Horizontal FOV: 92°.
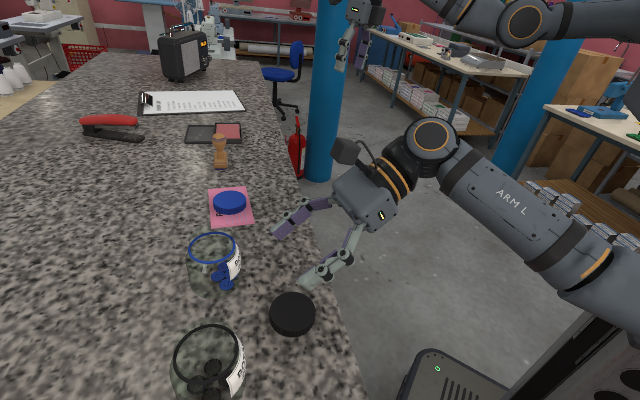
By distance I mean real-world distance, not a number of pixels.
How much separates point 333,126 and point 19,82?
189.9 cm

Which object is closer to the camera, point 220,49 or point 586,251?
point 586,251

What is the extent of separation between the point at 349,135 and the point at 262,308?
3348mm

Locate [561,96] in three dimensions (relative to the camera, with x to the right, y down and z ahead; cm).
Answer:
(235.7, -101.0, 304.8)

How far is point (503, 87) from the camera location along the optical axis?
3.731 m

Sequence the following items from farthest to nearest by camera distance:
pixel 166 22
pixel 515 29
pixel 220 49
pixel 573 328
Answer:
pixel 166 22
pixel 220 49
pixel 573 328
pixel 515 29

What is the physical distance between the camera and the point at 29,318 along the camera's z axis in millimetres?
384

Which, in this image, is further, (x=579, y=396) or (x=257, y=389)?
(x=579, y=396)

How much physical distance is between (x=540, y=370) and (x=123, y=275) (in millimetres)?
1078

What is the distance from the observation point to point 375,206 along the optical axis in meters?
0.374

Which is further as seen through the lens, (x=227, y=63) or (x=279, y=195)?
(x=227, y=63)

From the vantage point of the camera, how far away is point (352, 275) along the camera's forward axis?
188.4 centimetres

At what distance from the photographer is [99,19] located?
553.4cm

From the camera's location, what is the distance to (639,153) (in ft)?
5.880

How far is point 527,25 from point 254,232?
2.140 feet

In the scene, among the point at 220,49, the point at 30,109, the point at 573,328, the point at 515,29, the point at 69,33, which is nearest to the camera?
the point at 515,29

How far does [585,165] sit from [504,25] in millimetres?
2863

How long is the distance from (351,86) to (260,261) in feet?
17.526

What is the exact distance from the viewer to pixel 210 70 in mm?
1390

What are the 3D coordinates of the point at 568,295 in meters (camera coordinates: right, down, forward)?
(0.262, 0.101, 0.330)

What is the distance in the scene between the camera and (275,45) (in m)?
5.971

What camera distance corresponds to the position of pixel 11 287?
0.416 meters

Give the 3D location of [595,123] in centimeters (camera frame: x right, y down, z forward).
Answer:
(178.8, -49.7, 202.7)
